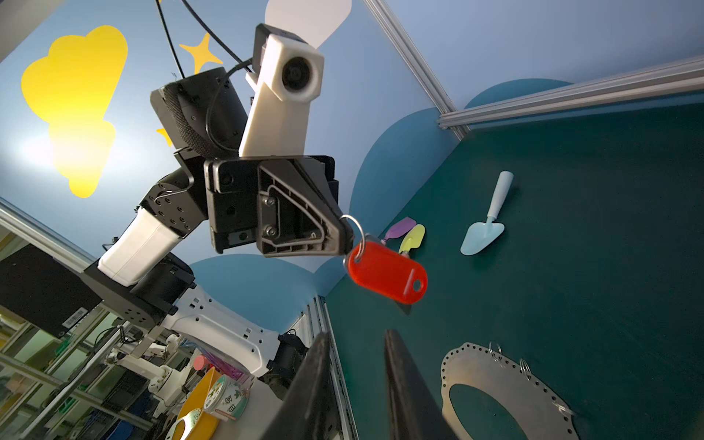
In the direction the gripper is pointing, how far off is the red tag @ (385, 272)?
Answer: Close to 3.9 cm.
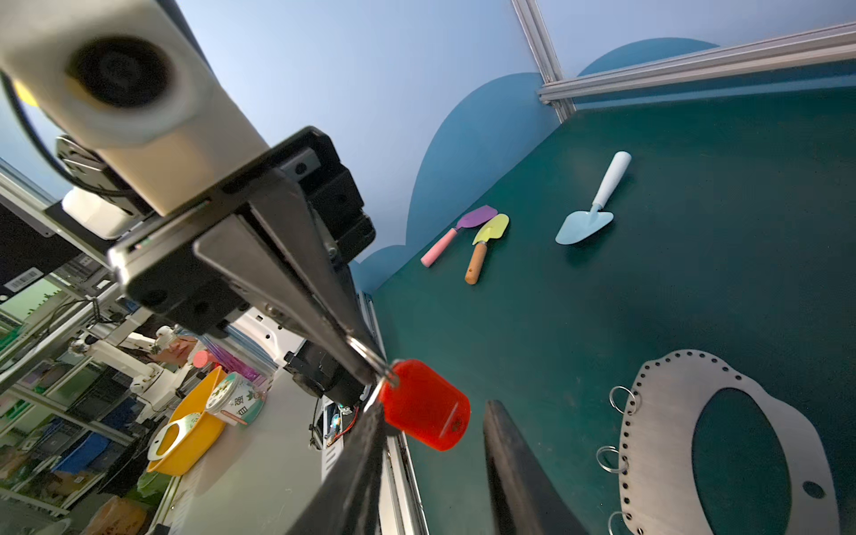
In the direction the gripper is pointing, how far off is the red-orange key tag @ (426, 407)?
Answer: Close to 0.6 cm.
